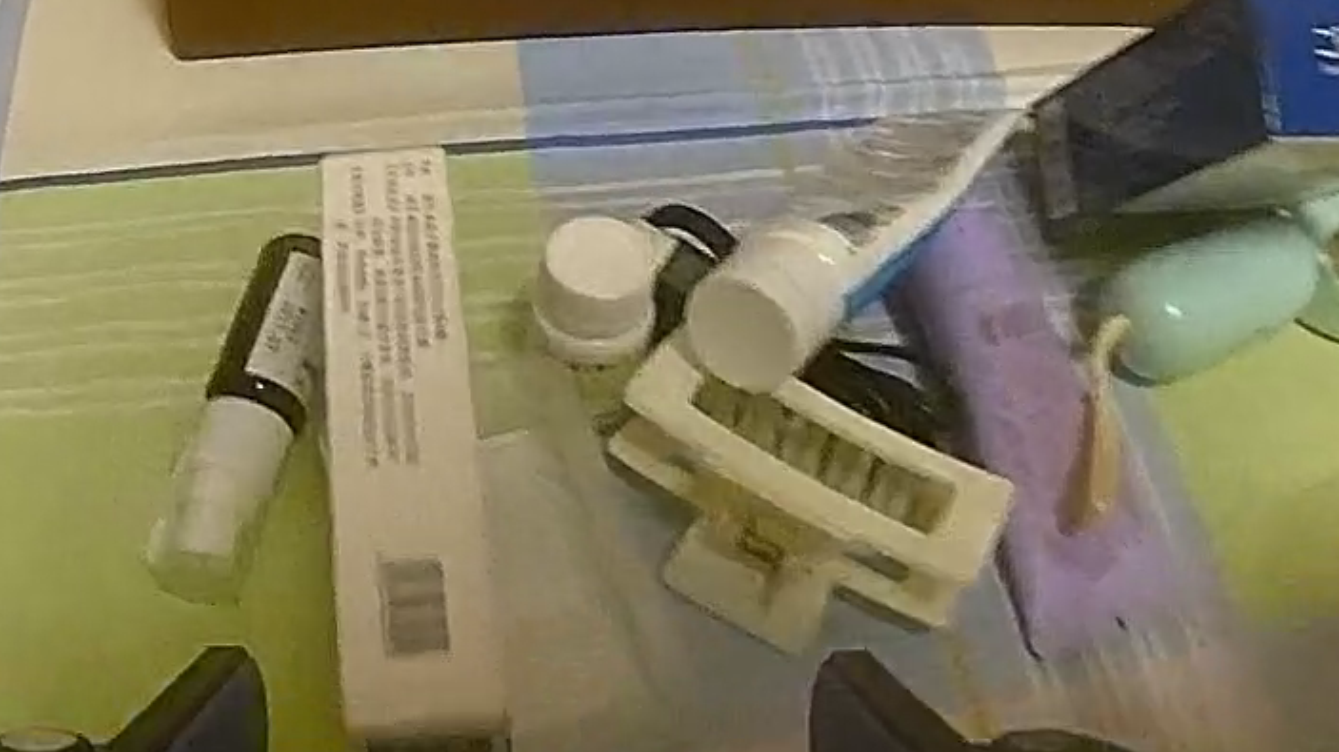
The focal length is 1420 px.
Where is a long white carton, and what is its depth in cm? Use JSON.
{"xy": [412, 459], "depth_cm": 24.2}
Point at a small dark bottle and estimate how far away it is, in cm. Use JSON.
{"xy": [246, 421], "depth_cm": 30.3}
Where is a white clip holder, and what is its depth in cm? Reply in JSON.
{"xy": [818, 497], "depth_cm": 29.3}
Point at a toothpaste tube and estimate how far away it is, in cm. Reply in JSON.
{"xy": [846, 259], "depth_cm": 30.6}
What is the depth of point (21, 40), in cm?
39.7
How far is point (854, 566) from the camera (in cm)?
29.2
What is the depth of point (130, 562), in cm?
30.3
